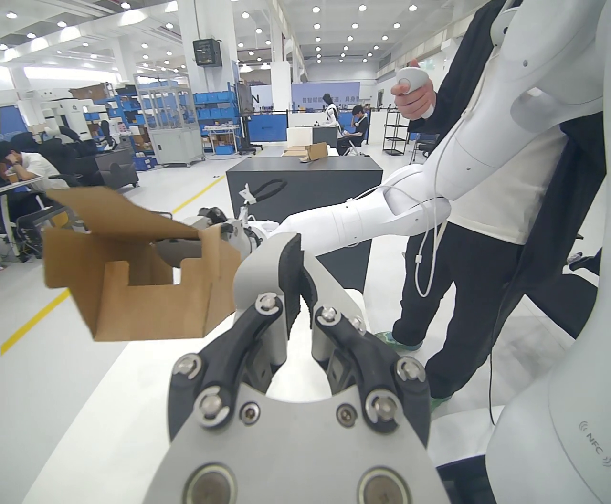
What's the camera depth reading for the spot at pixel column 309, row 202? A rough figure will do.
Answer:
It's 43 inches away.
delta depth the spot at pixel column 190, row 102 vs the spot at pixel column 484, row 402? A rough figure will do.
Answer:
The spot at pixel column 190, row 102 sits 166 inches further back.
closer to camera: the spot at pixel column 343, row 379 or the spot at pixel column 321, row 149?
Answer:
It looks like the spot at pixel column 343, row 379 is nearer.
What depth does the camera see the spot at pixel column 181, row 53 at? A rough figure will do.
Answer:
I'd estimate 219 inches.
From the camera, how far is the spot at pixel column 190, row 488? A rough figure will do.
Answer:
The spot at pixel column 190, row 488 sits about 2 inches away.
